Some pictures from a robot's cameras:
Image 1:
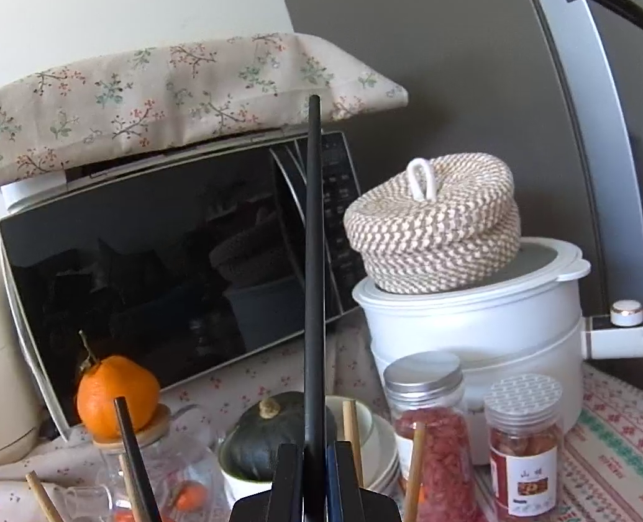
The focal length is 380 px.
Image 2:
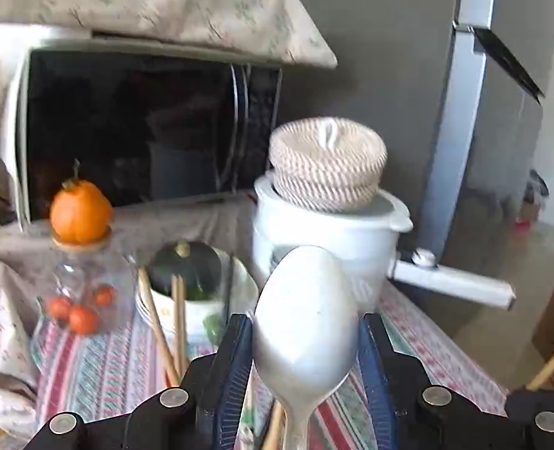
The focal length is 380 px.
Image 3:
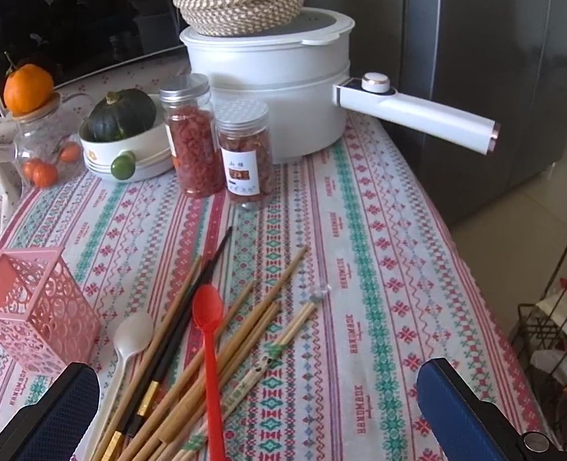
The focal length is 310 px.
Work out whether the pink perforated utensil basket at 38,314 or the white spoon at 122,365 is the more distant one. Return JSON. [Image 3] {"answer": "white spoon"}
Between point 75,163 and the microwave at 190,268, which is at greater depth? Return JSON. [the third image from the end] {"answer": "microwave at 190,268"}
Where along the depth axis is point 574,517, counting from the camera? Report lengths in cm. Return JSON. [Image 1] {"answer_cm": 28.3}
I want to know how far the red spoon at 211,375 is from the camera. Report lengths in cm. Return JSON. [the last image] {"answer_cm": 27.1}
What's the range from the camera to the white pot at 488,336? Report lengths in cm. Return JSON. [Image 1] {"answer_cm": 34.8}
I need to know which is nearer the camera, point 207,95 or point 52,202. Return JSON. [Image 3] {"answer": "point 207,95"}
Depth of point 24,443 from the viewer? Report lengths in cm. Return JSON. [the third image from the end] {"answer_cm": 45.7}
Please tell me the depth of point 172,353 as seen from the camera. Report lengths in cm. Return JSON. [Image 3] {"answer_cm": 29.9}
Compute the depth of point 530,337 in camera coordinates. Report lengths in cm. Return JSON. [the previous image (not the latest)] {"answer_cm": 110.5}
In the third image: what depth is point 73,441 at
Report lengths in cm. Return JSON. {"answer_cm": 7.9}
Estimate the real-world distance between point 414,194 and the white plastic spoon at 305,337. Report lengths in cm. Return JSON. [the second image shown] {"answer_cm": 65.4}
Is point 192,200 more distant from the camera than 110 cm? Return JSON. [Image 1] {"answer": false}
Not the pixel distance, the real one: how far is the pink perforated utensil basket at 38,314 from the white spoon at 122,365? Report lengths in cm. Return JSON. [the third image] {"answer_cm": 9.1}
